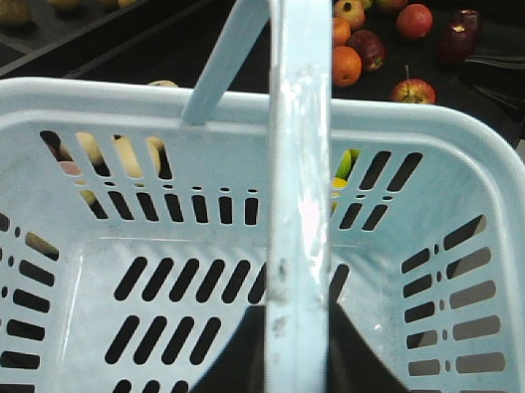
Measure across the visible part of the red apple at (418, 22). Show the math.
True span ≈ 8.5 cm
Edges: (395, 22), (432, 22)
Span in the image = 432 - 395 = 37 px
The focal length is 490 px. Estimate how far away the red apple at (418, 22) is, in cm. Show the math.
Distance from the camera = focal length * true span / span in the image = 490 * 8.5 / 37 = 112.6 cm
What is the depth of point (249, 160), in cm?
26.8
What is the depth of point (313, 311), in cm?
9.5
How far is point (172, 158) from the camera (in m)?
0.262
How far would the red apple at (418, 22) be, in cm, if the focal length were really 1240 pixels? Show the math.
Distance from the camera = focal length * true span / span in the image = 1240 * 8.5 / 37 = 284.9 cm
